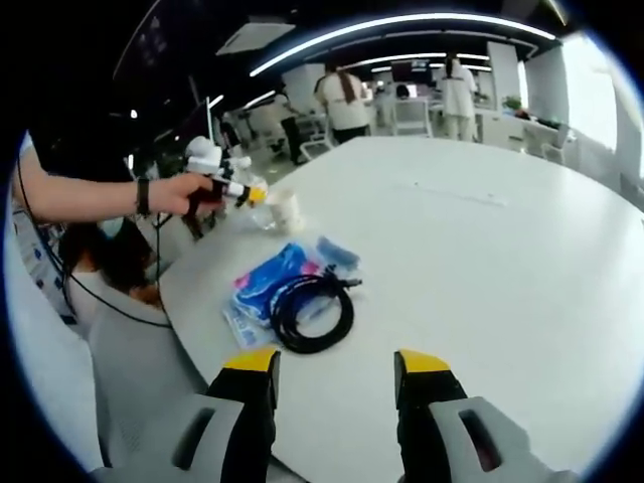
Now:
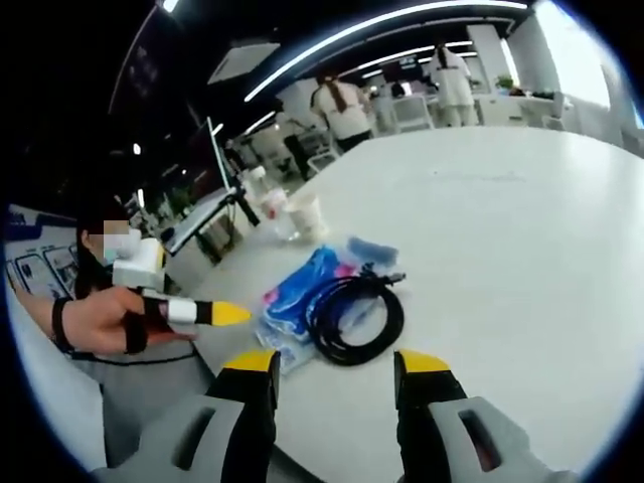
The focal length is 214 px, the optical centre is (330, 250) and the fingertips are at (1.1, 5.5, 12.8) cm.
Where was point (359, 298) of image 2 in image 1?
[319, 295]
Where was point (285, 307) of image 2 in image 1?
[253, 294]
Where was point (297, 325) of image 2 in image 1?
[261, 312]
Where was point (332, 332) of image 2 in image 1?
[291, 322]
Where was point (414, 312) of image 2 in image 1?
[364, 313]
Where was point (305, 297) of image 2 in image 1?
[271, 287]
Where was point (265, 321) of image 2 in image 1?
[234, 304]
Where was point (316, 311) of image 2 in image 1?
[279, 301]
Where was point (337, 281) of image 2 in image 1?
[302, 277]
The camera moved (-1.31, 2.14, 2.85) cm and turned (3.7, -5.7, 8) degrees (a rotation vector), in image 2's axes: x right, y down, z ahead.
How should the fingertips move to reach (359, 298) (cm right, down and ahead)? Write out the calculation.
In image 1: (319, 295)
Lens distortion: too large to triangulate
Depth by eye: about 25.5 cm
Right of the camera: about 3.5 cm
Down from the camera: about 5.9 cm
From the fingertips = (right, down, depth) - fingertips = (3.5, 5.9, 25.5) - (1.1, 5.5, 12.8) = (2.4, 0.4, 12.7) cm
Between the fingers? no
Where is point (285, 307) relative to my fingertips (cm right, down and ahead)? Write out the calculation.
In image 1: (253, 294)
Lens distortion: small
Without the rotation = (253, 294) rotated by (-3.7, 5.7, -8) degrees = (283, 316)
Parallax in y = 316 - 307 = 9 px, too small to triangulate
Depth by eye: about 26.2 cm
Right of the camera: about -5.8 cm
Down from the camera: about 7.3 cm
From the fingertips = (right, down, depth) - fingertips = (-5.8, 7.3, 26.2) - (1.1, 5.5, 12.8) = (-6.9, 1.8, 13.4) cm
Between the fingers? no
